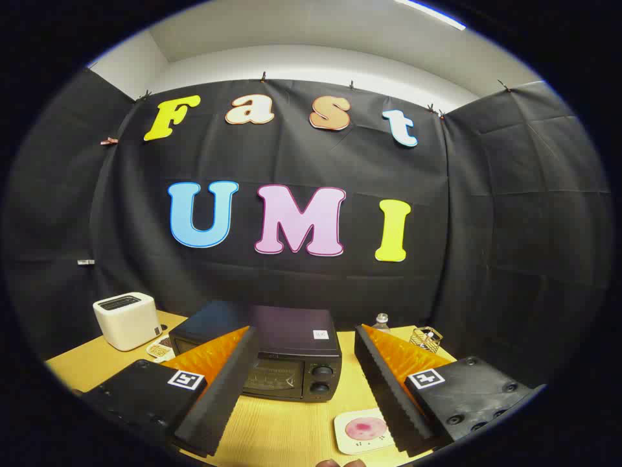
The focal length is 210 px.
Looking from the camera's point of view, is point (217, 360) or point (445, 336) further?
point (445, 336)

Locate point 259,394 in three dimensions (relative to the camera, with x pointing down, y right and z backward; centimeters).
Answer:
(36.6, -10.2, -29.6)

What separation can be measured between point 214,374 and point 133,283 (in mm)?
1028

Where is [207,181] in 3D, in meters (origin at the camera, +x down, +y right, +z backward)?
(-0.256, -0.434, -0.792)

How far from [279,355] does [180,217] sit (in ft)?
2.476

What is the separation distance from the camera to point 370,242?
2.849ft

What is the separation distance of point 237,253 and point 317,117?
0.797 m

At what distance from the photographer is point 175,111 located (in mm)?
780

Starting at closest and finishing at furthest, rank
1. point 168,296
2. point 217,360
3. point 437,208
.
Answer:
point 217,360, point 168,296, point 437,208

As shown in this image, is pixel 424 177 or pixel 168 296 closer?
pixel 168 296

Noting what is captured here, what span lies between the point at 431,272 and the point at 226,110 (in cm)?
136.3

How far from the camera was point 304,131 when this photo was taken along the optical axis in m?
0.857

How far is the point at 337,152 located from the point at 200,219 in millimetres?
671

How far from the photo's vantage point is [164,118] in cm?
77.0

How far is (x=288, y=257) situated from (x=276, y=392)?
1.904ft

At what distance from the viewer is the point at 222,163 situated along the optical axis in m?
0.804

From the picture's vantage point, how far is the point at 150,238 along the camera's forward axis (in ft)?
2.424

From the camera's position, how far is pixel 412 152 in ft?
3.071

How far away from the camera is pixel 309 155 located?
853 mm

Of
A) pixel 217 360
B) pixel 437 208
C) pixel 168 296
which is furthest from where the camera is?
pixel 437 208

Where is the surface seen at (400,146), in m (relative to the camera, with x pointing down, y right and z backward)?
(-0.511, 0.455, -0.928)

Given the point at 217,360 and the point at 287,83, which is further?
the point at 287,83

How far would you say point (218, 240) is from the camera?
0.787m
